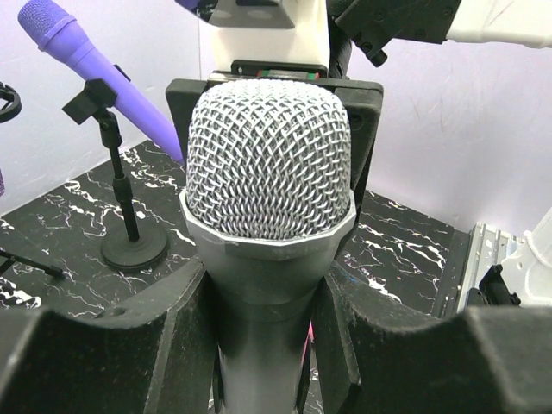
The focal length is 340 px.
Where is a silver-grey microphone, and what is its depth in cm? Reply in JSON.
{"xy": [267, 200], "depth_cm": 7.6}
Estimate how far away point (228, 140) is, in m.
0.074
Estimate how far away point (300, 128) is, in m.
0.075
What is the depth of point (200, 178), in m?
0.079
